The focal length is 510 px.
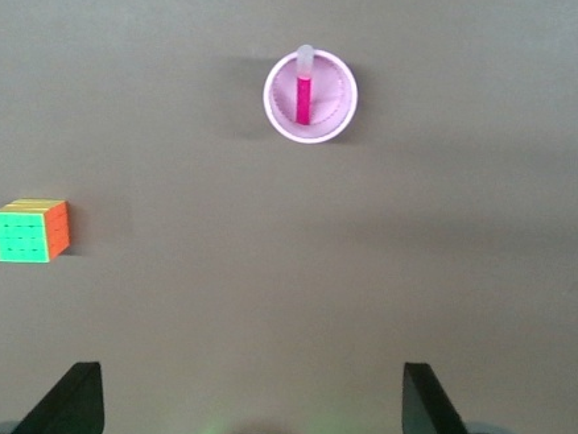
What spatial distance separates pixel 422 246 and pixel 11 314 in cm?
54.4

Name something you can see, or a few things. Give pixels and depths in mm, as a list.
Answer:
- cup (338, 119): 526 mm
- marker (304, 93): 522 mm

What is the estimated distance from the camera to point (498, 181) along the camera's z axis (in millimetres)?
615

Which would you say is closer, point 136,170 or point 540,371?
point 136,170

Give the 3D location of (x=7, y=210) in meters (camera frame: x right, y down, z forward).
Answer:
(-0.324, -0.008, 0.583)

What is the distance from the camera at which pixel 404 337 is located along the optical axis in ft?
2.23

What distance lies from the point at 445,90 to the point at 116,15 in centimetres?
38.2

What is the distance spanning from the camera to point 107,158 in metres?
0.61

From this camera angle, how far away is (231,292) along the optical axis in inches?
26.02

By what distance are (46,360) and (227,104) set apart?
429 mm

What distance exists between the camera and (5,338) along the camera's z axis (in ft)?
2.25

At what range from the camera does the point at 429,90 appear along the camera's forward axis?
0.58 m

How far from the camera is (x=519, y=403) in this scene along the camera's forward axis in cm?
70.7

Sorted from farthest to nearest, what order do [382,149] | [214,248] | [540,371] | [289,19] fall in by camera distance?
1. [540,371]
2. [214,248]
3. [382,149]
4. [289,19]

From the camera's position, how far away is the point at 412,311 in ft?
2.19

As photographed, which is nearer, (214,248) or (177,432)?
(214,248)

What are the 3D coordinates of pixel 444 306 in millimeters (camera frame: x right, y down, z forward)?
(200, 116, 665)

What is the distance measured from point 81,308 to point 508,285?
0.56 meters
